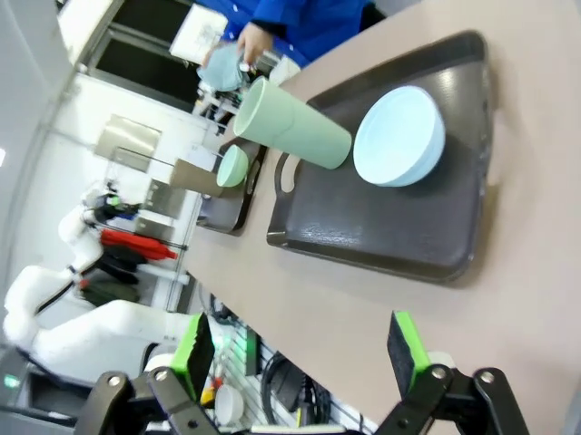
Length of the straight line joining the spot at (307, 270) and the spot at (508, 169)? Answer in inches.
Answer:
12.6 inches
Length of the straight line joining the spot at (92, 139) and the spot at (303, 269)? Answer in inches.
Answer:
170.1 inches
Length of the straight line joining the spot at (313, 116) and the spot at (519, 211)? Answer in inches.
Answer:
11.4 inches
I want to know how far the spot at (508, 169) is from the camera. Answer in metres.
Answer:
0.259 metres
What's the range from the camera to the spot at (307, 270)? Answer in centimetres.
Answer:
49.6 centimetres
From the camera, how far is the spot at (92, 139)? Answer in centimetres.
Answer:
367.4 centimetres
